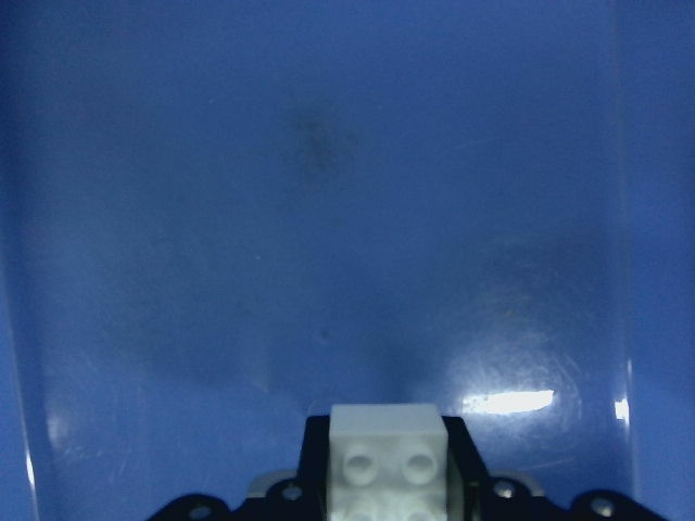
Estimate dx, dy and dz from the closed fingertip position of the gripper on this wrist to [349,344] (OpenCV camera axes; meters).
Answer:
(-0.013, -0.028, 0.022)

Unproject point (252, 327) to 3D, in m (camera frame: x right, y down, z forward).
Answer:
(-0.035, 0.023, 0.181)

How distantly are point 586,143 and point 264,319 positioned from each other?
0.431 feet

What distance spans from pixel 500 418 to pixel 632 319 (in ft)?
0.20

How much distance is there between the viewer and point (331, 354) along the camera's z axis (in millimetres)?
183

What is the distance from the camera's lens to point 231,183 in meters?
0.18

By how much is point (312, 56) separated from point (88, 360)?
134mm

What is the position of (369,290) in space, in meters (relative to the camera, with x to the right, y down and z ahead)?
(0.007, 0.010, 0.181)

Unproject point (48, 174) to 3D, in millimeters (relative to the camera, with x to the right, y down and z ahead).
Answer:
(-105, -31, 175)

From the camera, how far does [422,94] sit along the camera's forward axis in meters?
0.18

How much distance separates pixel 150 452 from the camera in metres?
0.18

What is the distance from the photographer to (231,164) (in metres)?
0.18

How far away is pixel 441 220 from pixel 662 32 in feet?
0.30

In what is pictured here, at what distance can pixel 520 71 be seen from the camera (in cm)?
17.7

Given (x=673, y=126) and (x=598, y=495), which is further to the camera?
(x=673, y=126)

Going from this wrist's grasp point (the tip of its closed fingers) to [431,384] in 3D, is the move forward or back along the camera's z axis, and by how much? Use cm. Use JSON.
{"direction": "forward", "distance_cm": 2.4}

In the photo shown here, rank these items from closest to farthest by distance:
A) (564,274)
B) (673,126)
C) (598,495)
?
(598,495) < (673,126) < (564,274)

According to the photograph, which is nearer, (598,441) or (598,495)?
(598,495)

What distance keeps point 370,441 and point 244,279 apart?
0.07 m

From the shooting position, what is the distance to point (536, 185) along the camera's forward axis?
0.592 ft

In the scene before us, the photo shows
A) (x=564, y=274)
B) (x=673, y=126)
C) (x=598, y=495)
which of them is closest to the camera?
(x=598, y=495)

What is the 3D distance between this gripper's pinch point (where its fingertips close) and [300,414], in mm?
39

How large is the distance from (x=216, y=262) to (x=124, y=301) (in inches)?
1.40

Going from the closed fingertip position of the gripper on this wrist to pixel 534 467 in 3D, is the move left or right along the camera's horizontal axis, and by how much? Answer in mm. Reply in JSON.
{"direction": "right", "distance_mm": 57}

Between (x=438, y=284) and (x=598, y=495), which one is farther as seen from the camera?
(x=438, y=284)

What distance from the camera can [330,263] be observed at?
0.591 ft

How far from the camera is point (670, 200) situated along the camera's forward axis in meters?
0.17
